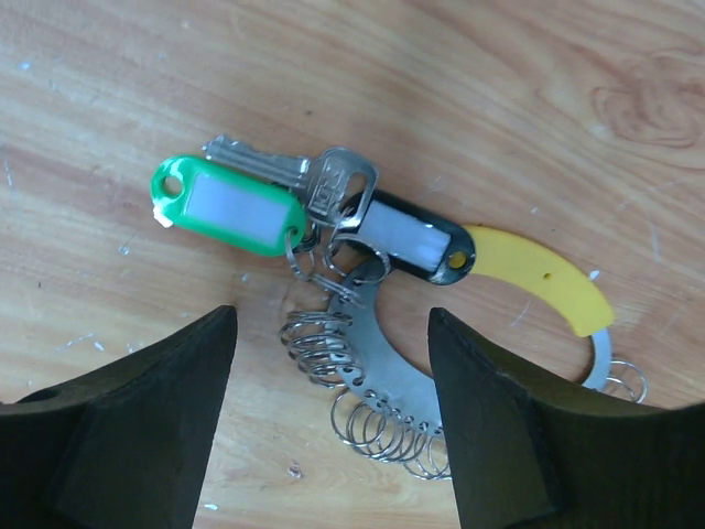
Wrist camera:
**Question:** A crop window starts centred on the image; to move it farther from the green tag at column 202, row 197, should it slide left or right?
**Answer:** right

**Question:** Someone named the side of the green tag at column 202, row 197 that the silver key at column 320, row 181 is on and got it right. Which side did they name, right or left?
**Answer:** right

